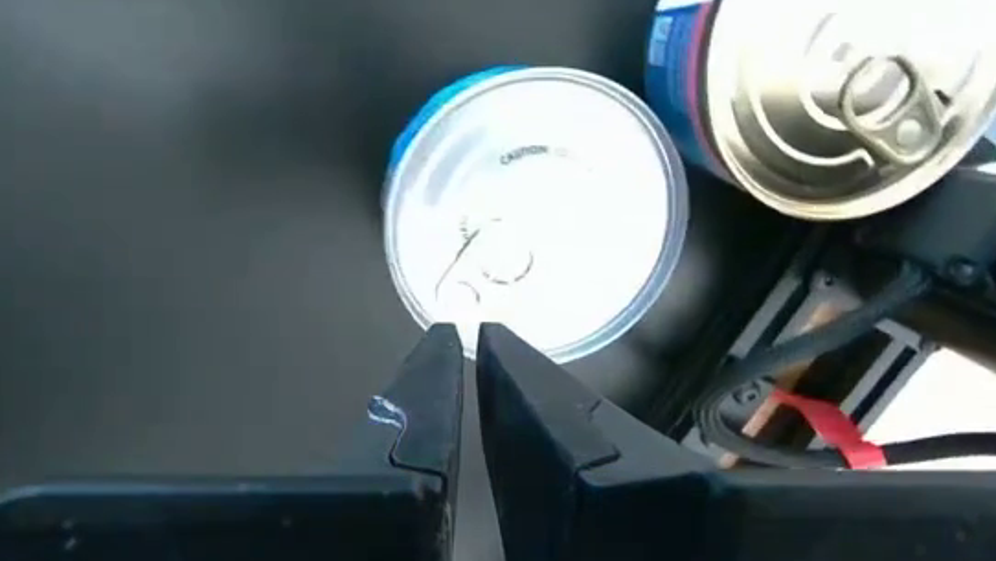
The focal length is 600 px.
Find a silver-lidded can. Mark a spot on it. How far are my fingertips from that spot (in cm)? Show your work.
Where the fingertips would meet: at (484, 358), depth ~ 10.9 cm
Silver-lidded can: at (533, 197), depth ~ 16.2 cm
Forward = object depth - fingertip depth = 16.2 - 10.9 = 5.3 cm
Right of the fingertips ~ 1.8 cm
Down from the fingertips ~ -3.4 cm
Distance = sqrt(forward**2 + right**2 + down**2) = sqrt(5.3**2 + 1.8**2 + (-3.4)**2) = 6.5 cm
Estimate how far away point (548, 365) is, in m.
0.086
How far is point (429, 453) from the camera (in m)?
0.062
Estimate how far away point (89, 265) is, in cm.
18.7
